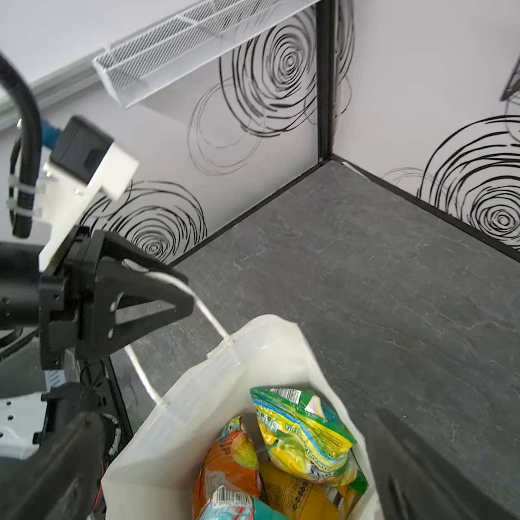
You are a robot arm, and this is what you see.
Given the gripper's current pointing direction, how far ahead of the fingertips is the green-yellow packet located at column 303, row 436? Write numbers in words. five inches
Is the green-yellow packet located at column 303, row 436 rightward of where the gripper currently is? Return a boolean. true
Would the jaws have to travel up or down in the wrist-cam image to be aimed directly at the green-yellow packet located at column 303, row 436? down
